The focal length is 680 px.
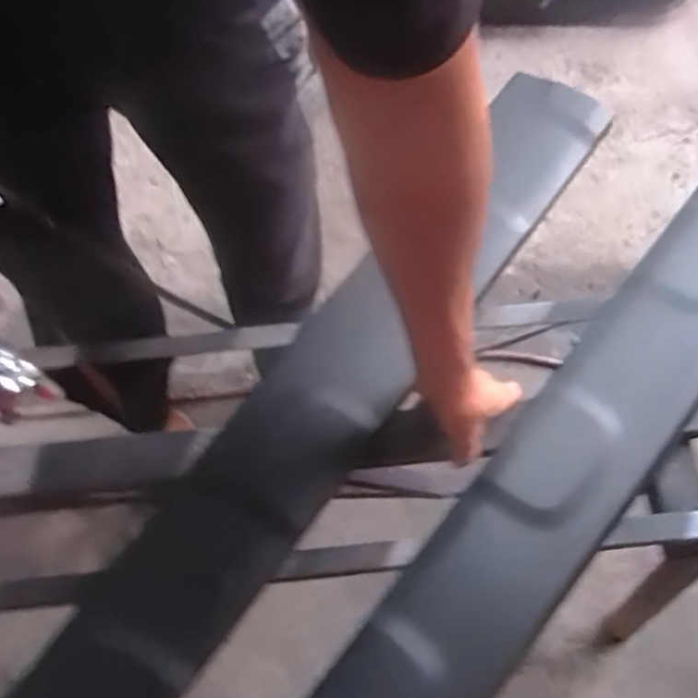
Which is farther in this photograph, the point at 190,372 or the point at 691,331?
the point at 190,372

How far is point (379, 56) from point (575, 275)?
105.0 centimetres

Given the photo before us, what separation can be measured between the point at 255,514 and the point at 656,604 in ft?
1.70

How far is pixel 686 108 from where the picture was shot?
1377 millimetres

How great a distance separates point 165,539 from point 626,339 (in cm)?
49.6

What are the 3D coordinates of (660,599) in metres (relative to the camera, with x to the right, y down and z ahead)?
(0.387, 0.312, 0.781)

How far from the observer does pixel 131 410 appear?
103.6 cm

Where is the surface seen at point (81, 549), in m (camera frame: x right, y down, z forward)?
(-0.443, 0.344, 1.161)

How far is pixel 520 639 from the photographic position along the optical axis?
1.824 feet

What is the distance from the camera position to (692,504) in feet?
2.09

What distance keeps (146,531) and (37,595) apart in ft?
0.36

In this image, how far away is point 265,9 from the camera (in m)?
0.56

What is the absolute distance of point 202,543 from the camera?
0.66 metres

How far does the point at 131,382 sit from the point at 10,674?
49.9cm

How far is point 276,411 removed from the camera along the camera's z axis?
2.251ft

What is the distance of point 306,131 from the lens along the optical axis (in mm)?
640

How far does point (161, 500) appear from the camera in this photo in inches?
26.73

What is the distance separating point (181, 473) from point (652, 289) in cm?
51.8

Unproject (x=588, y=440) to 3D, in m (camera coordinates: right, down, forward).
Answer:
(0.231, 0.090, 0.623)
